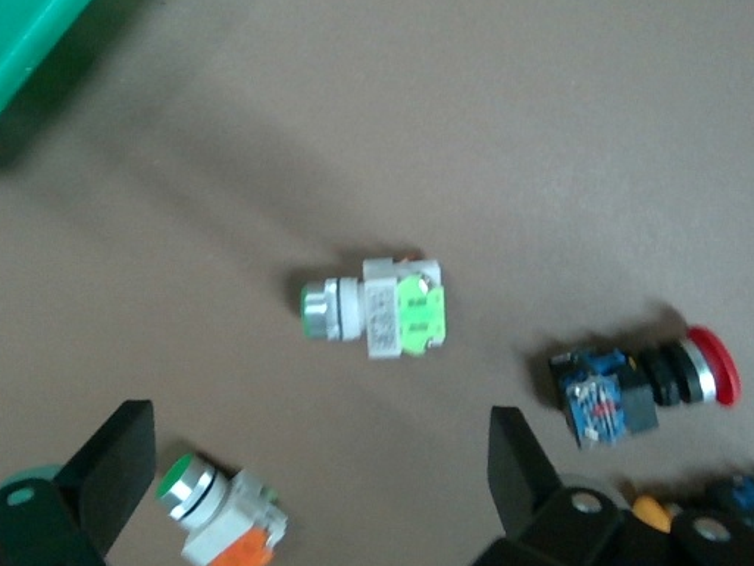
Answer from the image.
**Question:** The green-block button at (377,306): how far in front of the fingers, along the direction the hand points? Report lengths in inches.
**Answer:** 3.2 in

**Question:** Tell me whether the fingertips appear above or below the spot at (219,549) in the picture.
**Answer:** above

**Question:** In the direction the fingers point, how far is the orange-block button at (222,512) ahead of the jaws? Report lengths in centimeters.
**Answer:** 10.0 cm

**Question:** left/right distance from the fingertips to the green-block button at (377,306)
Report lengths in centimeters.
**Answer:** right: 1.8 cm

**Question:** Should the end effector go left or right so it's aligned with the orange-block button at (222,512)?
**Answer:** left

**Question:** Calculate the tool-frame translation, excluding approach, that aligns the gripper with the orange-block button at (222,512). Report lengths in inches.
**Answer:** left: 2.2 in and down: 3.4 in

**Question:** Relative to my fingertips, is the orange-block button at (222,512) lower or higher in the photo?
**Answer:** lower

